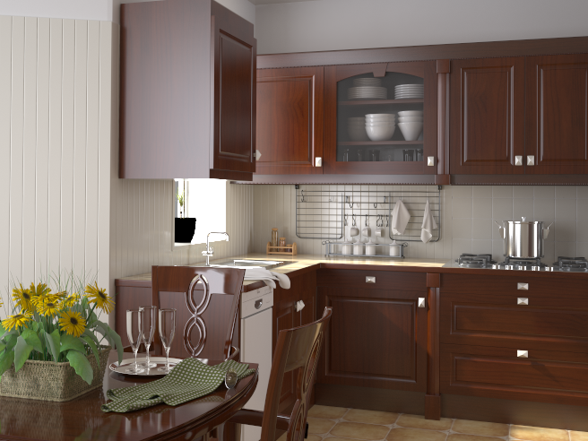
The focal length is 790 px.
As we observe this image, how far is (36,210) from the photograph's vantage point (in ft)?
10.9

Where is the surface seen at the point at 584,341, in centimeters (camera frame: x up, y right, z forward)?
(-61, 147, 413)

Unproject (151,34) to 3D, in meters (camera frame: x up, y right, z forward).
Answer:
(0.82, -0.62, 3.42)

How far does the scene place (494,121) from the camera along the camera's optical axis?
14.2 feet

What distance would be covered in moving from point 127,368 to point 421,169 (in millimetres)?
2826

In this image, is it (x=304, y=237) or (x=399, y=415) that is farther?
(x=304, y=237)

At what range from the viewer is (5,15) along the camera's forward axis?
3.28 metres

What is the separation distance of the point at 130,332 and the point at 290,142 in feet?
9.44

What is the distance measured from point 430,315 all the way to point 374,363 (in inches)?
16.6

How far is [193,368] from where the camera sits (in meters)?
1.80

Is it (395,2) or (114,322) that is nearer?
(114,322)

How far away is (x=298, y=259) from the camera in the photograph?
15.3ft

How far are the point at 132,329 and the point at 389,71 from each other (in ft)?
9.69

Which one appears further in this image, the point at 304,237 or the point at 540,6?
the point at 304,237

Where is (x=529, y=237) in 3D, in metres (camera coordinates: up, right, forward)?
(-0.09, 1.27, 4.37)

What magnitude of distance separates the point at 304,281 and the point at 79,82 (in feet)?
5.32

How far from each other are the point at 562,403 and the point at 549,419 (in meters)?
0.12

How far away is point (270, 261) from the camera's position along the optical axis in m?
4.45

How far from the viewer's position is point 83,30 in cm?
336

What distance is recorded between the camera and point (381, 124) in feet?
14.8

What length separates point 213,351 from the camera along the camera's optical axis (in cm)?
335

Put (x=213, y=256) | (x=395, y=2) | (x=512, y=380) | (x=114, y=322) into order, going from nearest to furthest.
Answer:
(x=114, y=322) < (x=512, y=380) < (x=213, y=256) < (x=395, y=2)

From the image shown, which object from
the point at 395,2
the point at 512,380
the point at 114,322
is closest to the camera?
the point at 114,322
